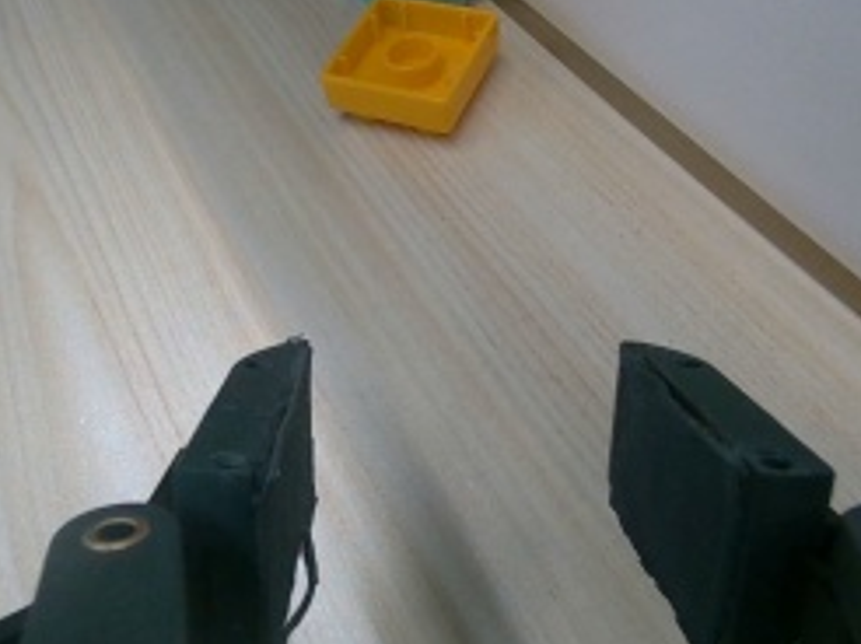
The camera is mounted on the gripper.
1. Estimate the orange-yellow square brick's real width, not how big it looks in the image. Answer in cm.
3.3 cm
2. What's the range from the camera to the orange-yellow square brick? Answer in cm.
17.4 cm
